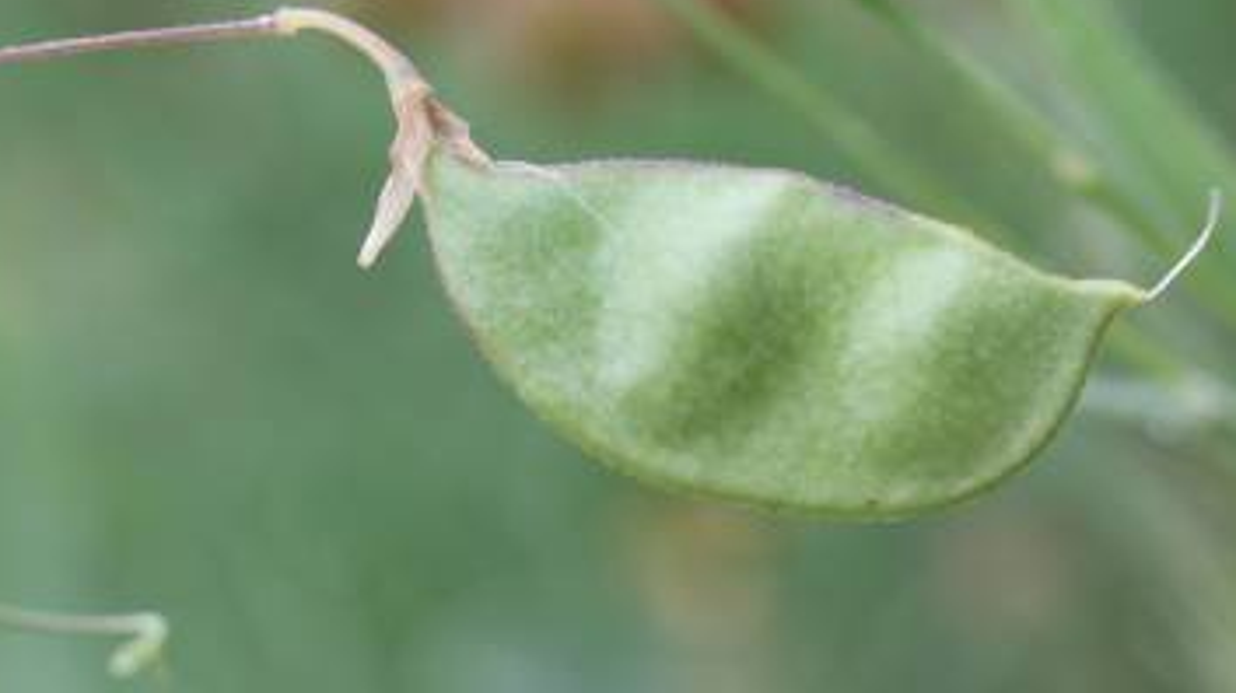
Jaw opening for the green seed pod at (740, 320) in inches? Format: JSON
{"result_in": 0.4}
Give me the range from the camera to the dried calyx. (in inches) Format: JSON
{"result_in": 5.6}
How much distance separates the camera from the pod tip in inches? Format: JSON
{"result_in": 5.6}
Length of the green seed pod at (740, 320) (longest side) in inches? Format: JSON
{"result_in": 1.1}
